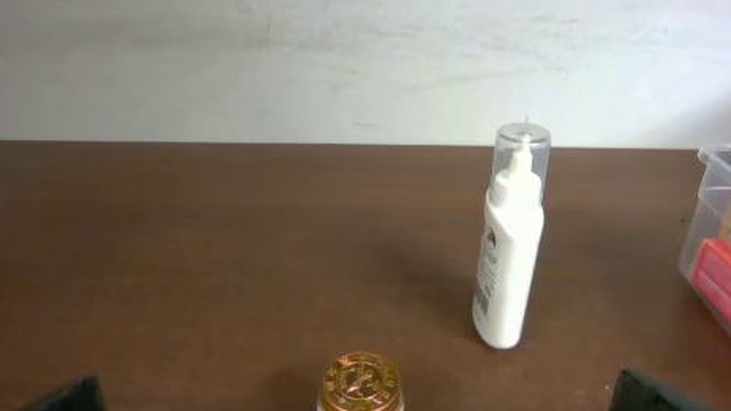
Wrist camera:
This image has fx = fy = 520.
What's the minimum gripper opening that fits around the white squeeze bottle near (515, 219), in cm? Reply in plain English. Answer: The true width of the white squeeze bottle near (515, 219) is 3.3 centimetres.
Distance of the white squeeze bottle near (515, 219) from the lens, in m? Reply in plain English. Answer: From the lens, the white squeeze bottle near (515, 219) is about 0.298 metres away.
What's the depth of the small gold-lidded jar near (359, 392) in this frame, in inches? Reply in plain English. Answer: In this image, the depth of the small gold-lidded jar near (359, 392) is roughly 10.0 inches.
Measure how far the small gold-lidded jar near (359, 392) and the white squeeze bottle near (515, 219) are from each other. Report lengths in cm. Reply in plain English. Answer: The distance separating the small gold-lidded jar near (359, 392) and the white squeeze bottle near (515, 219) is roughly 13.1 centimetres.
